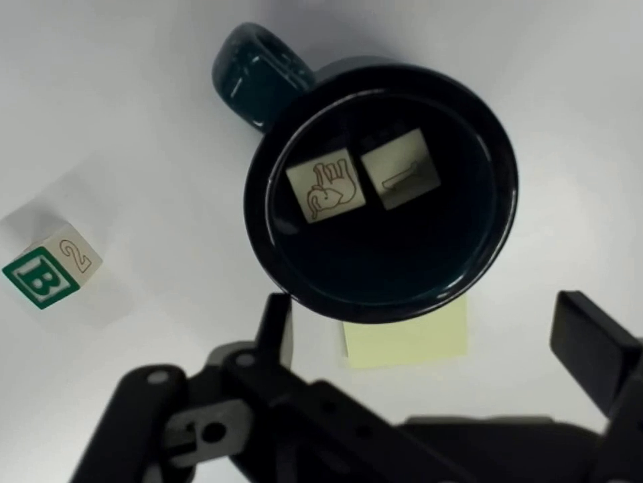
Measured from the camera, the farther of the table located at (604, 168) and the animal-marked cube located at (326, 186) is the table.
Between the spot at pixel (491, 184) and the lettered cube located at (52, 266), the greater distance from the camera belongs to the lettered cube located at (52, 266).
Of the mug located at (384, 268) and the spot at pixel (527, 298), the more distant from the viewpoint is the spot at pixel (527, 298).
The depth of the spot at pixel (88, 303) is 316 mm.
